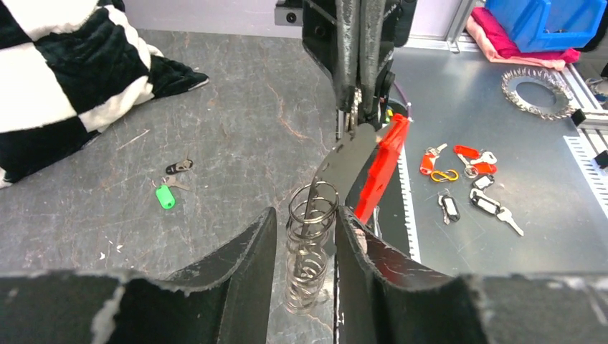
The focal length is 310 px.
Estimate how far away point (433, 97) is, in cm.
68.8
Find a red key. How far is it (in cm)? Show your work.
Position in the image: (469, 152)
Edge pixels: (454, 149), (480, 155)
Span in the image = √((480 − 454)² + (155 − 149)²) = 27 px
Physical span ≈ 5.1 cm
Distance = focal length × physical span ÷ span in the image = 310 × 5.1 ÷ 27 = 58.6 cm
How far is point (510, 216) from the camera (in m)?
0.519
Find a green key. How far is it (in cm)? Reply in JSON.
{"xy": [165, 197], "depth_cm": 51.7}
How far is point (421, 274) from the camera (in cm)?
7.2
